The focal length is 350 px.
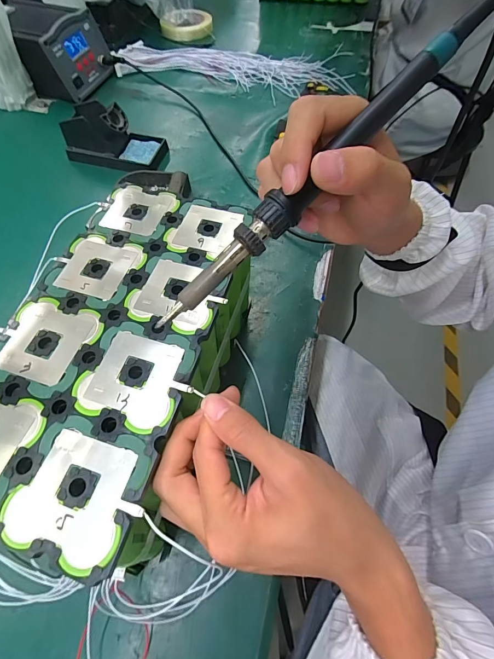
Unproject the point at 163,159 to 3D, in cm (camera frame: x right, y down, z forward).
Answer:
(-14.0, -28.5, 54.3)

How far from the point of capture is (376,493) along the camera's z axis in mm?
466

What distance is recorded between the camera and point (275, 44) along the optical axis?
2.306 feet

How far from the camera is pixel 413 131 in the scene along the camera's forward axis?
948mm

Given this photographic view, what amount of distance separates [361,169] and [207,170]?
41.3 cm

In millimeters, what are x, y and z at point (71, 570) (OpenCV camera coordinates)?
(-86, 115, 175)

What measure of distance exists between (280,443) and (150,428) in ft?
0.25

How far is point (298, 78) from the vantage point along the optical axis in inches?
24.53

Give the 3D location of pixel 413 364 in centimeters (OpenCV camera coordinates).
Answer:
(54.2, 10.5, 118.5)

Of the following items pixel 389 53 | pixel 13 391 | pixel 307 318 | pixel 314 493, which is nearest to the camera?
pixel 314 493

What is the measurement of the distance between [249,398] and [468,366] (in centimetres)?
104.2

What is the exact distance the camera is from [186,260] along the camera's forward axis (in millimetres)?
271

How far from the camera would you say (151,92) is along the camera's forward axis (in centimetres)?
61.9

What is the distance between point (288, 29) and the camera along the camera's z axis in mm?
742

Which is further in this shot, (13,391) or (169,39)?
(169,39)

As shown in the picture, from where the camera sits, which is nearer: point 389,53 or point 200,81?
point 200,81

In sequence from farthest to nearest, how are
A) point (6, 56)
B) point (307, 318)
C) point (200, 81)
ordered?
point (200, 81)
point (6, 56)
point (307, 318)

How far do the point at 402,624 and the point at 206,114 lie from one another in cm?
67.8

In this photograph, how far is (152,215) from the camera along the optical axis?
29.6cm

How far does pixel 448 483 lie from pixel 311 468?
0.22 metres

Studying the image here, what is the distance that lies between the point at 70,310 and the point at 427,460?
1.528 ft

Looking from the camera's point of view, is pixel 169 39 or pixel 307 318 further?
pixel 169 39

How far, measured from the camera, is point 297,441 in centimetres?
35.8
